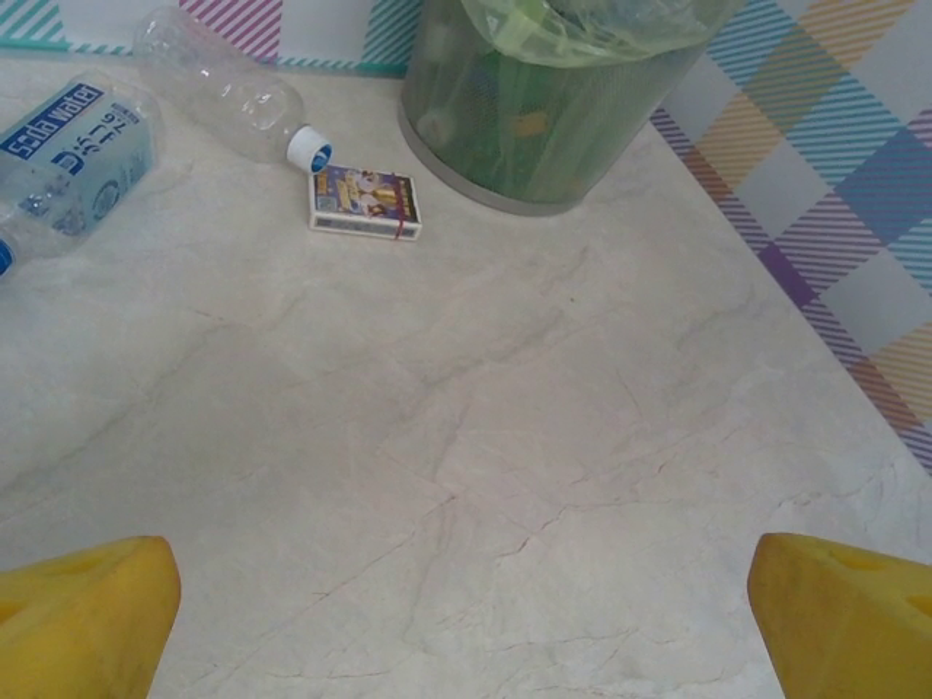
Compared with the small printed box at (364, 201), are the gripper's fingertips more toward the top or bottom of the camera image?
bottom

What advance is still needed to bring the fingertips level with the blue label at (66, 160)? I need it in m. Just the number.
0.276

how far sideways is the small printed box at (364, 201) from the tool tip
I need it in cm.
7.3 to the left

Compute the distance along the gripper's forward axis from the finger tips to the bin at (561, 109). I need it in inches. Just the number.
16.1

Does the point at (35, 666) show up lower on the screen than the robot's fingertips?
yes

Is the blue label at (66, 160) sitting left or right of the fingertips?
left

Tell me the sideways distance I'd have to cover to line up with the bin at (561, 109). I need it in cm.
8.0 to the right

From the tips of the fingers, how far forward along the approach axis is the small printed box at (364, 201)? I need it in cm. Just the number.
38.9

